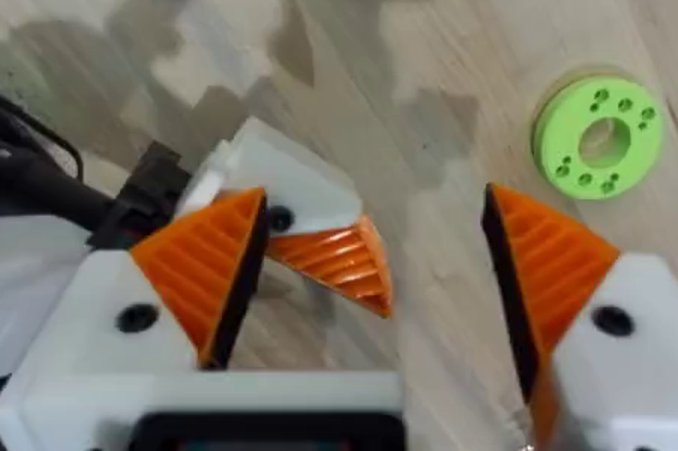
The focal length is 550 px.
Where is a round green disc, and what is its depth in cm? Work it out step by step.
Position in the image: (599, 126)
Edges: (533, 137), (662, 137)
Size in pixels = 662 - 533 = 129 px
True size: about 9.0 cm
Distance from the camera = focal length * true size / size in pixels = 550 * 9.0 / 129 = 38.4 cm
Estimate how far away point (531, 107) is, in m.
0.387
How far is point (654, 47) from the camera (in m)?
0.381
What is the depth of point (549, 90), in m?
0.384
